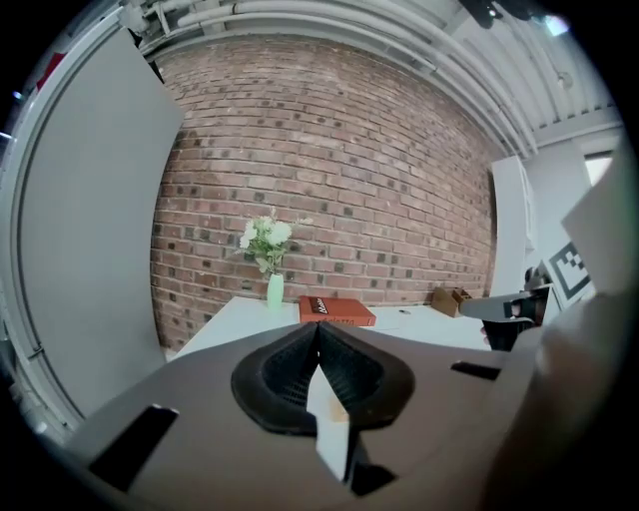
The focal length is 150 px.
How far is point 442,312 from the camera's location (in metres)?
0.585

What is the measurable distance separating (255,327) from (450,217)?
1.099 metres

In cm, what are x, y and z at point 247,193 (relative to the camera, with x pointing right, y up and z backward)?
(-27.1, 23.0, -52.9)

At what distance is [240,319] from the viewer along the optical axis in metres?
0.384

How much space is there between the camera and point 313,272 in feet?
1.940

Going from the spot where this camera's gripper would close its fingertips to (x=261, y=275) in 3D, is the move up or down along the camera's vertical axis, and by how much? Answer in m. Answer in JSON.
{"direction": "down", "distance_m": 0.038}

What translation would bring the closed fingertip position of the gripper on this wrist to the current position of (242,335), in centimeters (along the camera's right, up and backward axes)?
(-19.0, -15.0, -20.5)

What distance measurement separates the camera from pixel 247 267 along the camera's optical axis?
0.547 metres

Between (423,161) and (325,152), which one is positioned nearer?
(325,152)

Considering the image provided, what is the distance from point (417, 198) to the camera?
655mm

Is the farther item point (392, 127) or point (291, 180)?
point (392, 127)

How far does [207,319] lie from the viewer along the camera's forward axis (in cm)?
52.6

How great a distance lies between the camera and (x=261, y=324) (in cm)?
38.6

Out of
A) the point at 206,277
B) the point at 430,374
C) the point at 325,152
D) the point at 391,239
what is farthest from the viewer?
the point at 391,239

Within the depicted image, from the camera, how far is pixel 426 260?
68.5 centimetres

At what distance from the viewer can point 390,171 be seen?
622 mm

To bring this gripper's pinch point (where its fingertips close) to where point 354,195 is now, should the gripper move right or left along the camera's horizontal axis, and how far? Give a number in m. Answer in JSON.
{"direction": "right", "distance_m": 0.151}

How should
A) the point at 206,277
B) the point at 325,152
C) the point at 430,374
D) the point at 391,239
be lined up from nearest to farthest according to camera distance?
the point at 430,374, the point at 206,277, the point at 325,152, the point at 391,239

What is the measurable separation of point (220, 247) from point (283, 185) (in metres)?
0.344

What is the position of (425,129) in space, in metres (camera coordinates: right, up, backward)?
(0.672, 0.764, -0.649)

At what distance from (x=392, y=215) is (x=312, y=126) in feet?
1.776

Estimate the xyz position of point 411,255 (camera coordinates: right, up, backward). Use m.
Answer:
(0.464, -0.018, -0.666)

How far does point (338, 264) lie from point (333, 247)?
0.252ft

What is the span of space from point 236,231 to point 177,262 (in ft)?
1.000

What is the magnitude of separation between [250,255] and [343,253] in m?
0.371

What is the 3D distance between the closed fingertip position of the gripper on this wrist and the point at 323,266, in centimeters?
48.8

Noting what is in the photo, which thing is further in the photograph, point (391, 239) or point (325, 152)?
point (391, 239)
